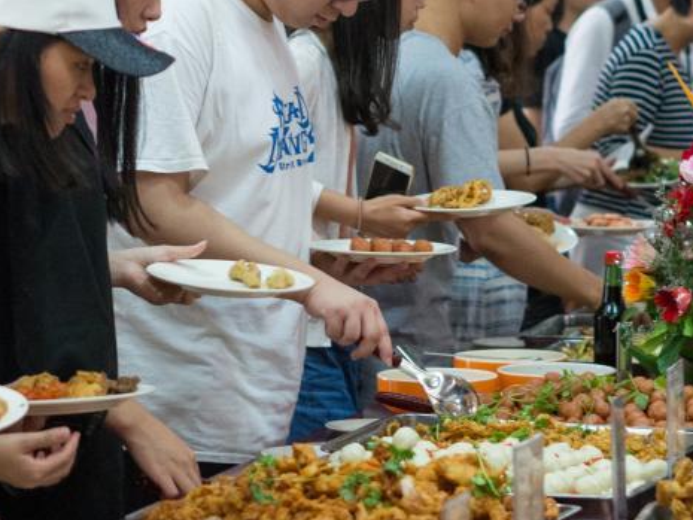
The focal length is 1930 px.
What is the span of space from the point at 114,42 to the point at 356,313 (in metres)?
0.55

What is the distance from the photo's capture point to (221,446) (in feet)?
8.70

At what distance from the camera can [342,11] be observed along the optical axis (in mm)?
2752

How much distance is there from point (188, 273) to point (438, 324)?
1.22m

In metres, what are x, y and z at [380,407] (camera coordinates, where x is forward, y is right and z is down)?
(3.03, 0.05, 0.23)

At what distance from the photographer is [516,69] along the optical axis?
4300mm

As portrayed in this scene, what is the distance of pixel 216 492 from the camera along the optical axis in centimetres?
218

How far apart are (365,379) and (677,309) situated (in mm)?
697

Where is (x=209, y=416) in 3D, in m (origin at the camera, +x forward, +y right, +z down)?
(2.65, -0.19, 0.21)

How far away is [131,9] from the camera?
8.00 feet

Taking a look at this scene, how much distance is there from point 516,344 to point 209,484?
133 centimetres

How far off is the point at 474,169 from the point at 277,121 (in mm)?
795

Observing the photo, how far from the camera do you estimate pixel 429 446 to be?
244 centimetres

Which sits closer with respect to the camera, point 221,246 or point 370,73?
point 221,246

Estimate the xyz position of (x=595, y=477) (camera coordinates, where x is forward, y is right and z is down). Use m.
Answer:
(2.23, 0.28, 0.25)

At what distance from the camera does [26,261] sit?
218 centimetres

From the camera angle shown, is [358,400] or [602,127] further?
[602,127]

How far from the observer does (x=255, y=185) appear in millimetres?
2754

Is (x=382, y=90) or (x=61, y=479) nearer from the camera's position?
(x=61, y=479)

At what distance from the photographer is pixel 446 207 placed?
3259 mm

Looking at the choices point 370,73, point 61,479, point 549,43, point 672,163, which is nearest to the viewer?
point 61,479

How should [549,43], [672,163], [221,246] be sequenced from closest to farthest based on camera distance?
[221,246] → [672,163] → [549,43]

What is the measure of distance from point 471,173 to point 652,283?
586 millimetres
